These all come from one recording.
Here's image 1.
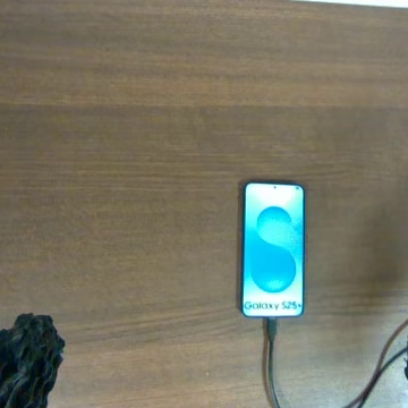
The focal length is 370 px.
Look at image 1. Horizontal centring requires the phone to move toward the left.
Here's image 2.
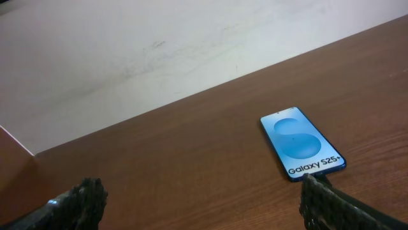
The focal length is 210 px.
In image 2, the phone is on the right.
